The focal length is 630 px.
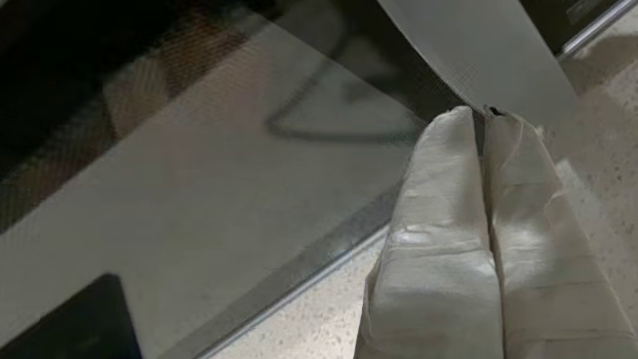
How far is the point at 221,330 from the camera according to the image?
36.3 centimetres

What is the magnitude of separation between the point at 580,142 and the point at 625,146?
2.4cm

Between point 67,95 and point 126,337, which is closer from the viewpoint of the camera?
point 67,95

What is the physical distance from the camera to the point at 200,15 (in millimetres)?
164

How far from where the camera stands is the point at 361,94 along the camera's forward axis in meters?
0.219

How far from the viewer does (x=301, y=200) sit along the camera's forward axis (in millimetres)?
272

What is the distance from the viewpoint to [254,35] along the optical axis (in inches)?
7.02

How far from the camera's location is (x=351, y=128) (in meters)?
0.235

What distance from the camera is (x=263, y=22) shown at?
176 mm

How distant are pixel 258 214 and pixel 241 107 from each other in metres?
0.073

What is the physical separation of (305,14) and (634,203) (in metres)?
0.219

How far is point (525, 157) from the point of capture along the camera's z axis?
4.15 inches

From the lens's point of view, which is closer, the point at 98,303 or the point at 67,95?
the point at 67,95

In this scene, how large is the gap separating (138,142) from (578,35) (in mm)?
227

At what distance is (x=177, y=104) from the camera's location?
0.621 feet

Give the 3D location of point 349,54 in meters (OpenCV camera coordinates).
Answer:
(0.010, -0.040, 0.203)

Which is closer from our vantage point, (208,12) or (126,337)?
(208,12)

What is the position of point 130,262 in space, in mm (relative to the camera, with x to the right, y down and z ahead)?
(-71, 32, 255)

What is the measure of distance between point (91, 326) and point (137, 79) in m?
0.152

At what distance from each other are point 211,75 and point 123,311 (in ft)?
0.486

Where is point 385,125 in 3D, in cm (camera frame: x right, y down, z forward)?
(2.6, -2.1, 24.2)
